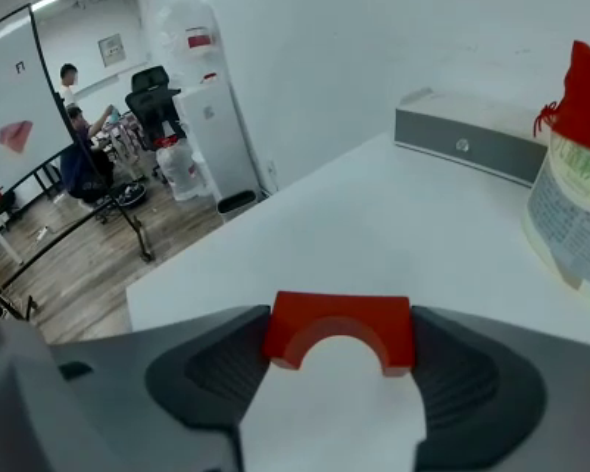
Distance from the point at (397, 250) to the red arch block @ (340, 327)? I need it in centimeters. Reply in plain English.
Answer: Between the red arch block @ (340, 327) and the point at (397, 250), the distance is 13.3 centimetres.
Which one is less deep in the scene, the low grey box @ (471, 141) or the red arch block @ (340, 327)? Reply in plain English.
Answer: Of the low grey box @ (471, 141) and the red arch block @ (340, 327), nearest the camera position is the red arch block.
Find the real distance, not the image one, between the low grey box @ (471, 141) and the point at (190, 241). I need it in centimeters. Reply in plain English.
Answer: The straight-line distance between the low grey box @ (471, 141) and the point at (190, 241) is 156.4 centimetres.
